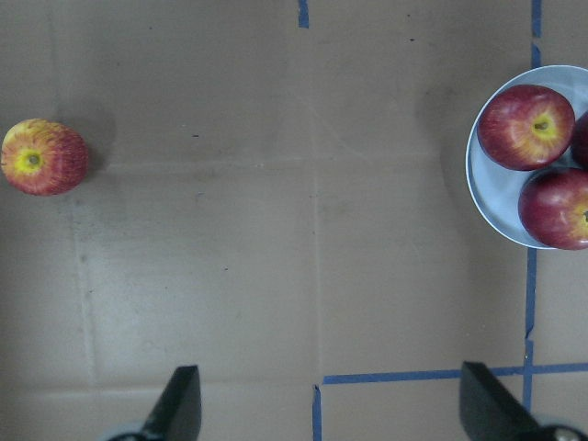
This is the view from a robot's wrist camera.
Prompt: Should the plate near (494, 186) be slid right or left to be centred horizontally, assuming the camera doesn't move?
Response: left

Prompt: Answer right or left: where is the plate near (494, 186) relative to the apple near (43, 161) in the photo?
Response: right

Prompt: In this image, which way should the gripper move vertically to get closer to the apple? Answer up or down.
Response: up

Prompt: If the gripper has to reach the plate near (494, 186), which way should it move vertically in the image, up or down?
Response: up

